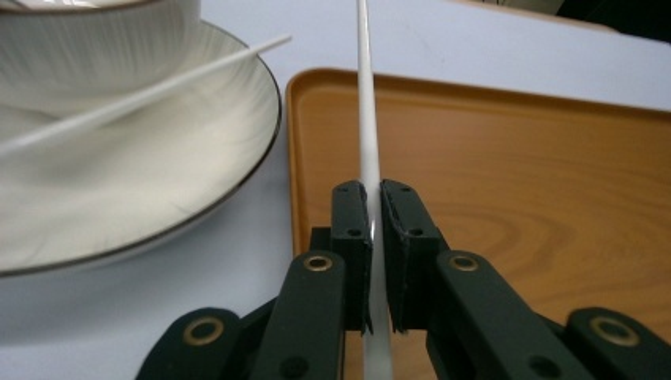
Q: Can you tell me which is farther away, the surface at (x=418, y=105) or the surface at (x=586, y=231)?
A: The surface at (x=418, y=105).
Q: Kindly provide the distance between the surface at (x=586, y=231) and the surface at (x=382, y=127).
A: 13.3 cm.
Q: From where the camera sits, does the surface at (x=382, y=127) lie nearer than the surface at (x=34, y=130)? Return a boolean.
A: False
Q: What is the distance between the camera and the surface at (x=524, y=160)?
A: 22.8 cm.
